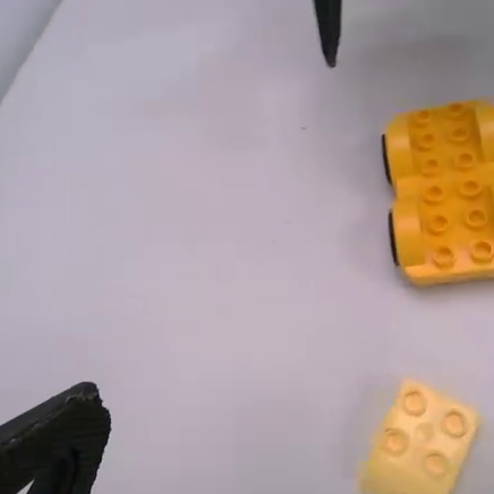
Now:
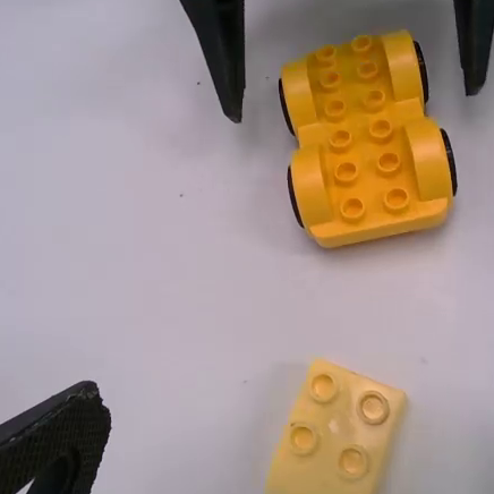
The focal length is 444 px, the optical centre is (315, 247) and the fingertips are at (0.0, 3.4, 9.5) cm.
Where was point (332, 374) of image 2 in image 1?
[421, 392]
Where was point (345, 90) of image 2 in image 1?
[439, 150]
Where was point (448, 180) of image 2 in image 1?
out of view
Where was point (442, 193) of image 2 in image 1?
out of view
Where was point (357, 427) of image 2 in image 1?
[441, 437]
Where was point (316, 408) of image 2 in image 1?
[407, 418]
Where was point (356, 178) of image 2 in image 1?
[447, 229]
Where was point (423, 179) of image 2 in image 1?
out of view
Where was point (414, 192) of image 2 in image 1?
out of view
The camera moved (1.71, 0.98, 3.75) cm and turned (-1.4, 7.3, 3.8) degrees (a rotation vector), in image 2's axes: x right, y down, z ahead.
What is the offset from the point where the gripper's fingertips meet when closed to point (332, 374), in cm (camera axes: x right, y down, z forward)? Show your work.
Match in image 1: (421, 392)
Lens distortion: small
With the camera's turn undone = (421, 392) rotated by (1.4, -7.3, -3.8) degrees = (371, 372)
Parallax in x = 371 - 332 = 39 px
Pixels from centre = 371 - 315 = 56 px
Depth = (focal length × move right - pixels from centre × move ahead) / parallax = (444 × 1.71 - 56 × 3.75) / 39 = (759.24 - 210) / 39 = 549.24 / 39 = 14.1 cm
Right of the camera = (x - centre x) × depth / focal length = (332 - 315) × 14.1 / 444 = 0.5 cm
Down from the camera = (y - centre y) × depth / focal length = (374 - 247) × 14.1 / 444 = 4.0 cm
From the fingertips = (right, down, depth) - fingertips = (0.5, 4.0, 14.1) - (0.0, 3.4, 9.5) = (0.5, 0.6, 4.6) cm
Would the fingertips close on that exact spot? no
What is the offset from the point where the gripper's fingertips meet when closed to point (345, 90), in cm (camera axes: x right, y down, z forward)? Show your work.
Match in image 1: (439, 150)
Lens distortion: small
With the camera's turn undone = (439, 150) rotated by (1.4, -7.3, -3.8) degrees = (374, 135)
Parallax in y = 135 - 90 = 45 px
Pixels from centre = 135 - 247 = -112 px
Depth = (focal length × move down - pixels from centre × move ahead) / parallax = (444 × 0.98 - (-112) × 3.75) / 45 = (435.12 - (-420)) / 45 = 855.12 / 45 = 19.0 cm
Right of the camera = (x - centre x) × depth / focal length = (345 - 315) × 19.0 / 444 = 1.3 cm
Down from the camera = (y - centre y) × depth / focal length = (90 - 247) × 19.0 / 444 = -6.7 cm
From the fingertips = (right, down, depth) - fingertips = (1.3, -6.7, 19.0) - (0.0, 3.4, 9.5) = (1.3, -10.1, 9.5) cm
Would the fingertips close on that exact spot? no
